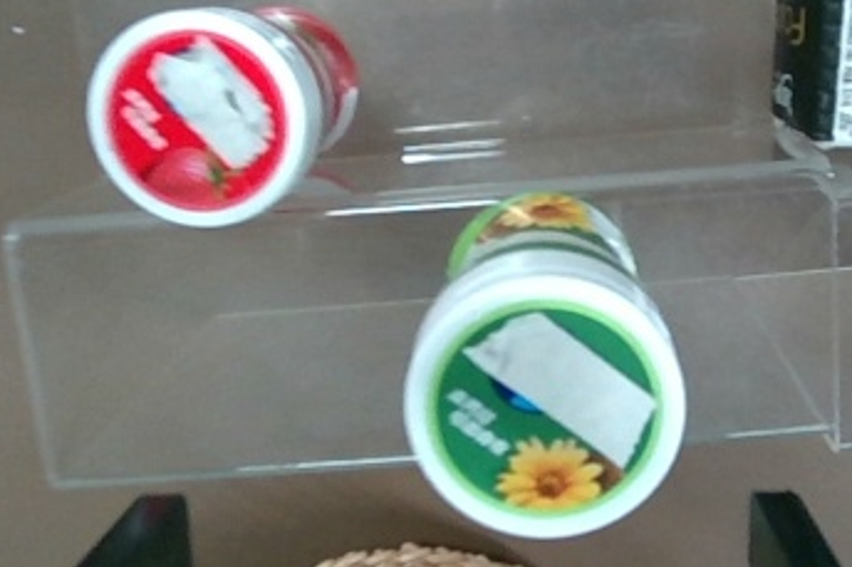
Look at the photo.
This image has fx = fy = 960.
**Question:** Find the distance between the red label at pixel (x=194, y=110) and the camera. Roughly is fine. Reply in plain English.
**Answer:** The distance from the camera to the red label at pixel (x=194, y=110) is 9 in.

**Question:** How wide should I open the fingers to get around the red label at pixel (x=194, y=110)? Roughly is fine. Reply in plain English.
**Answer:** To fit around the red label at pixel (x=194, y=110), the fingers should spread 2 in.

